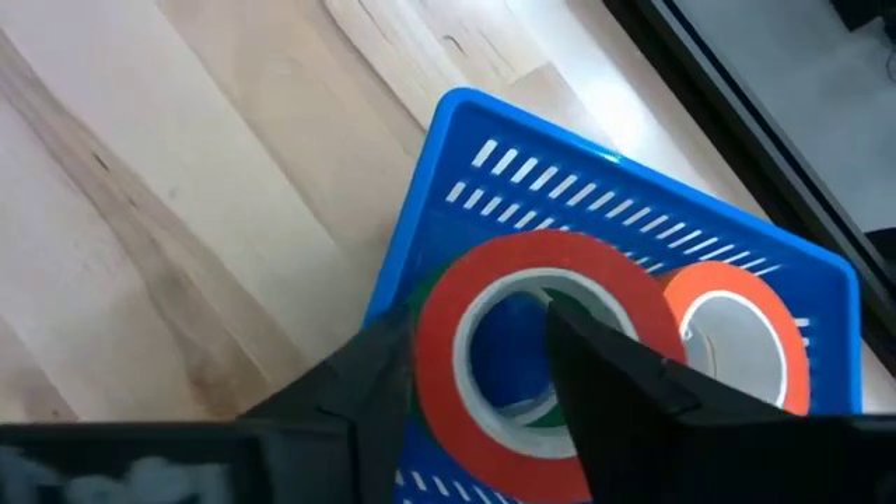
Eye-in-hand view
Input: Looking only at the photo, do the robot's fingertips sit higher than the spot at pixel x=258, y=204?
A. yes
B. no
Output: B.
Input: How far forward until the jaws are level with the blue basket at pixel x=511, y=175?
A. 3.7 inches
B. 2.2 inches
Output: B.
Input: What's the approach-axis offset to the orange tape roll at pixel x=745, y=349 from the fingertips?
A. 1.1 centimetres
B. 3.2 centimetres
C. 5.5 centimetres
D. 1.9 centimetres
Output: B.
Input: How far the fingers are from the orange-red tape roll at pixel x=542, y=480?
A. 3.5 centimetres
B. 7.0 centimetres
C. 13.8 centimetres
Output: A.
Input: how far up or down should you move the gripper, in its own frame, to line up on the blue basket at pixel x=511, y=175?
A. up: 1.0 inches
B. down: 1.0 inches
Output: A.
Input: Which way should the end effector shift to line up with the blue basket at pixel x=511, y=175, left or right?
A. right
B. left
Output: A.
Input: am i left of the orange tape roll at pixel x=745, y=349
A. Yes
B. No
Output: A.
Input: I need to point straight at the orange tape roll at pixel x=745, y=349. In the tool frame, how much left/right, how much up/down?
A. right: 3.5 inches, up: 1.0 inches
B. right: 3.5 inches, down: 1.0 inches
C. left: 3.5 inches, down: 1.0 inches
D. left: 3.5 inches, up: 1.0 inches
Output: B.
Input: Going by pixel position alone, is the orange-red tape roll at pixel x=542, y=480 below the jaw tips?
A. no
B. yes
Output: B.
